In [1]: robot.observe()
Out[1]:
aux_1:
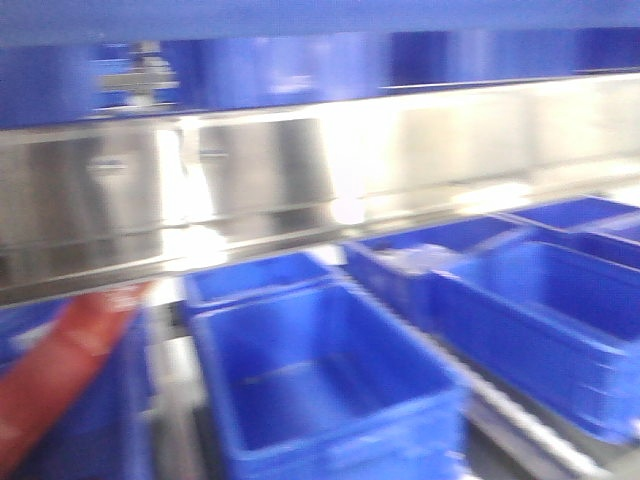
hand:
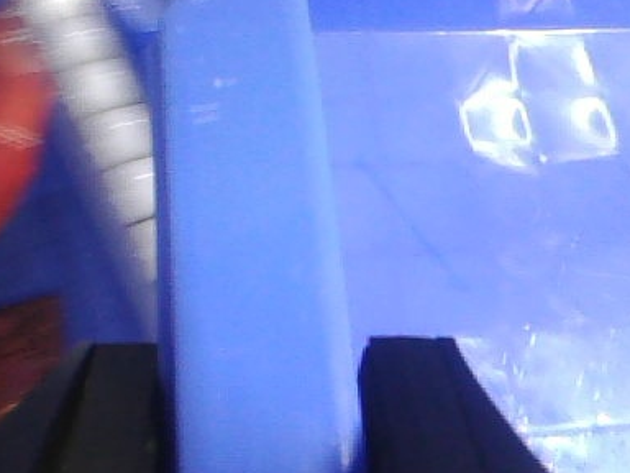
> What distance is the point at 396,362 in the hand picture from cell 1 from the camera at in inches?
The depth is 4.0 in.
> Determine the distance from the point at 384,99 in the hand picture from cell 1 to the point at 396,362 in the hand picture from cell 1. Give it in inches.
approx 9.0 in
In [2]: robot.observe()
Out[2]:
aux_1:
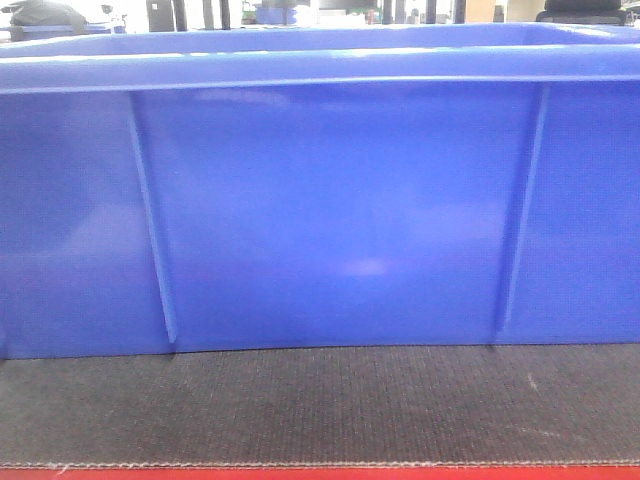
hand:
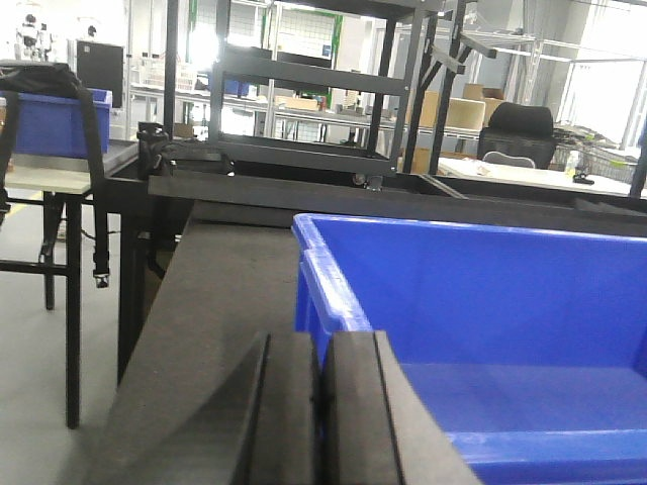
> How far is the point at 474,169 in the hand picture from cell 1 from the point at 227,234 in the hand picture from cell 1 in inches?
Around 8.9 in.
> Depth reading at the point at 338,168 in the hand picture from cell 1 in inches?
11.7 in.
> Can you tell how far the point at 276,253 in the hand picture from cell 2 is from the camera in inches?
35.5 in from the camera.
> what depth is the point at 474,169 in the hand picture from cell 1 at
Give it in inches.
It's 12.3 in away.
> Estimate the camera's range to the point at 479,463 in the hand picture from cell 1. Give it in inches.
Estimated at 3.4 in.
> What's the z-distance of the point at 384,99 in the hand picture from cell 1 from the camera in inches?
About 12.5 in.
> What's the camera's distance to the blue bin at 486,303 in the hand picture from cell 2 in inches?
That's 22.4 in.
